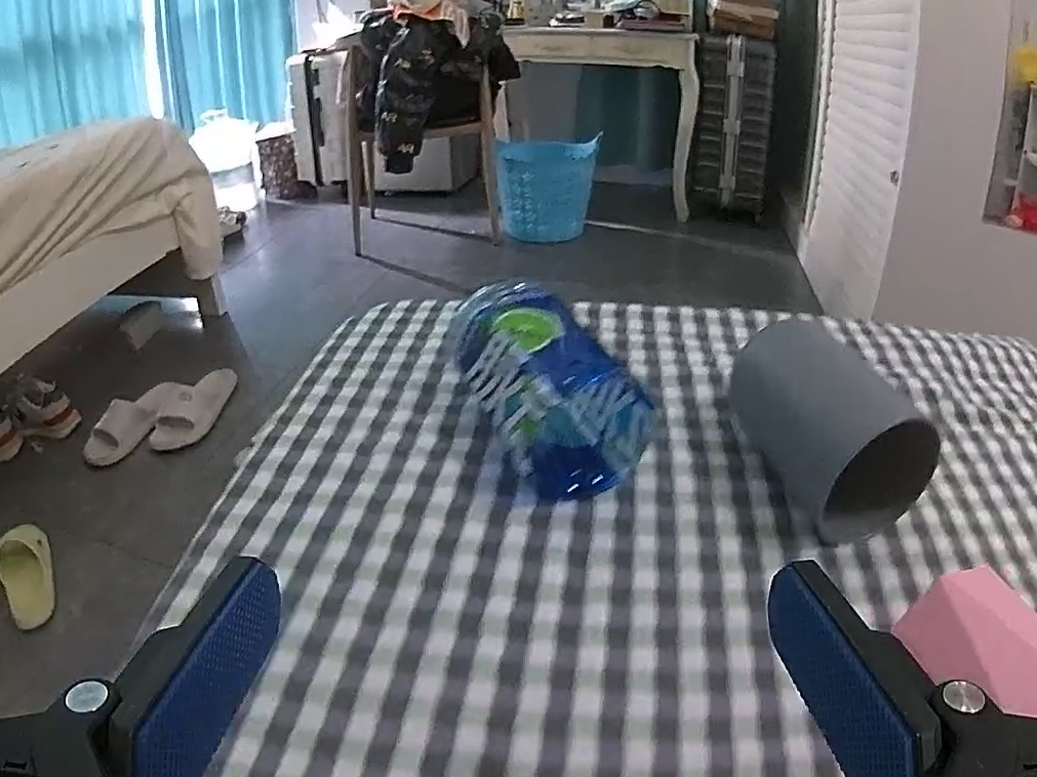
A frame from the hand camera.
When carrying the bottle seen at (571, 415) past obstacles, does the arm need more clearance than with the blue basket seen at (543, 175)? No
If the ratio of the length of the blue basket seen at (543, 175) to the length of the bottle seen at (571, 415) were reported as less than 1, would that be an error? Yes
